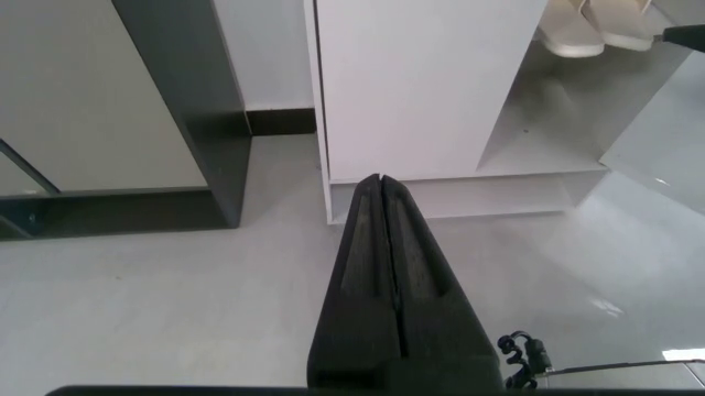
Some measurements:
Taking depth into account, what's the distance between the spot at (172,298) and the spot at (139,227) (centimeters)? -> About 15.1 centimeters.
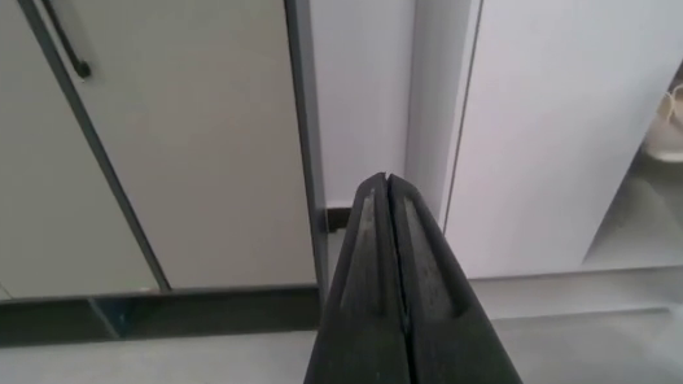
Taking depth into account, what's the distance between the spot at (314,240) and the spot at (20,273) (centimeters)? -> About 43.8 centimeters.
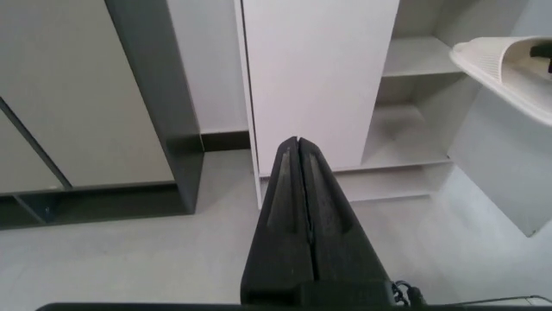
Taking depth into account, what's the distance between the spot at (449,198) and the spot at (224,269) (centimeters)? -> About 61.1 centimeters.
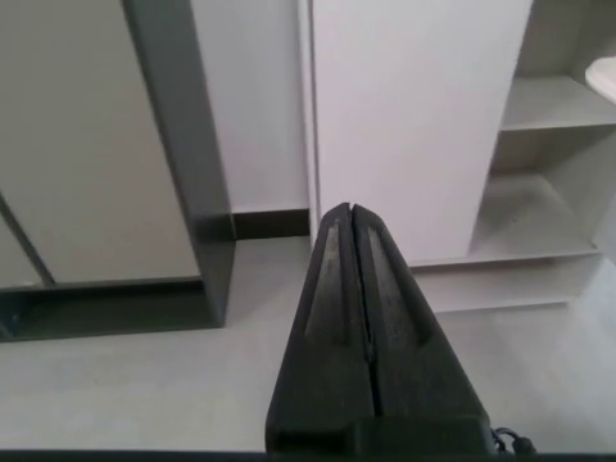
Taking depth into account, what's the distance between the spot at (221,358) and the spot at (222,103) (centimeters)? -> About 44.6 centimeters.
